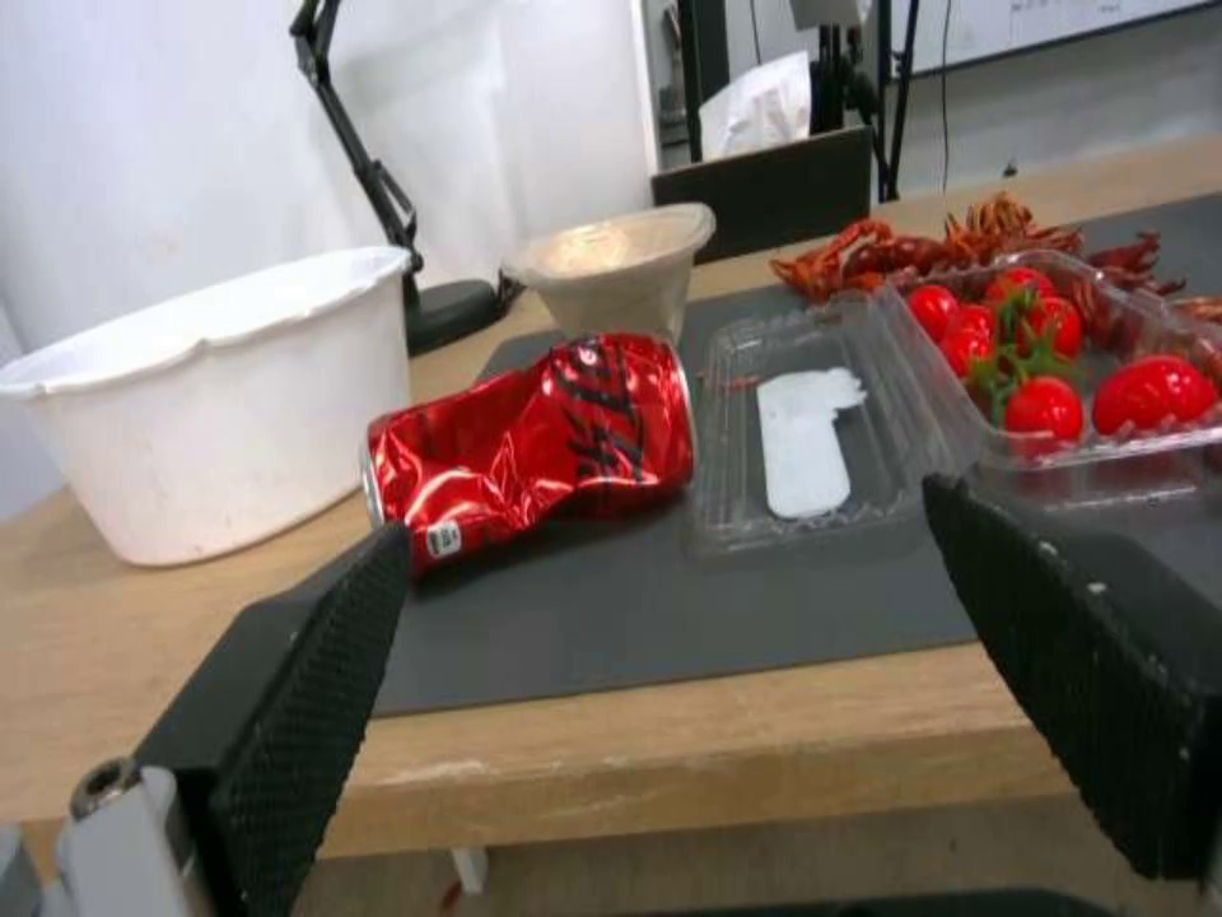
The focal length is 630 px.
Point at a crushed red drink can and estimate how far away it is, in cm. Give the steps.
Pixel: (535, 441)
Opposite edges: (369, 497), (687, 395)
Size in the image = sqrt((687 - 369)**2 + (497 - 395)**2) = 334 px
Actual size ~ 13.3 cm
Depth = focal length * actual size / size in the image = 630 * 13.3 / 334 = 25.1 cm
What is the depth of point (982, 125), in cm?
249.2
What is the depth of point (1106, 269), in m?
0.33
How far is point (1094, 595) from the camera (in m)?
0.08
